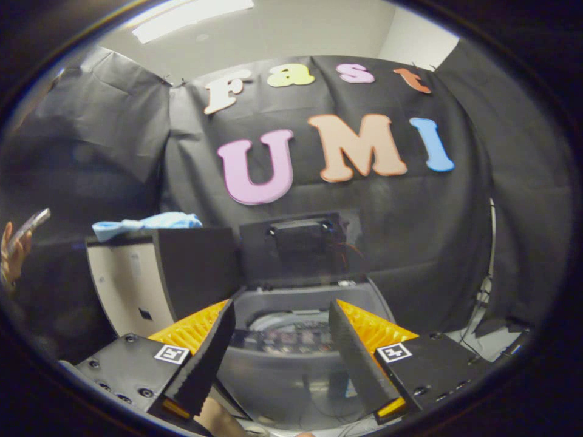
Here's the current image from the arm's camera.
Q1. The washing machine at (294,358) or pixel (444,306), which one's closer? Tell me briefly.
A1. The washing machine at (294,358) is nearer the lens.

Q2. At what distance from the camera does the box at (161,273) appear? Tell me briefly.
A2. It's about 25.1 cm away.

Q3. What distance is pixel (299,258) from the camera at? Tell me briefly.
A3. That's 63.5 cm.

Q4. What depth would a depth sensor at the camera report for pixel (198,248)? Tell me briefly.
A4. Roughly 36.5 cm from the viewpoint.

